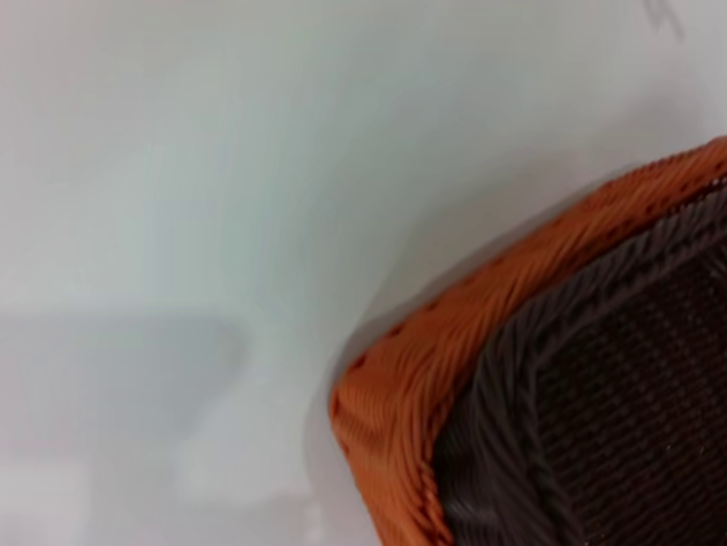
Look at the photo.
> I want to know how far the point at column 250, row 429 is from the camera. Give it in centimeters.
29.8 centimeters or so.
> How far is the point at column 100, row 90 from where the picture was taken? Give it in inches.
9.5 inches, roughly.
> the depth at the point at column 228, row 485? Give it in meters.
About 0.296 meters from the camera.
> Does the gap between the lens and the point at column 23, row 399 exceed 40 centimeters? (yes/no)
no
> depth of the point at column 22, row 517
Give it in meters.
0.250 meters or so.
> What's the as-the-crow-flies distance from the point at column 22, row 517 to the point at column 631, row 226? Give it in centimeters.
Roughly 25.9 centimeters in a straight line.
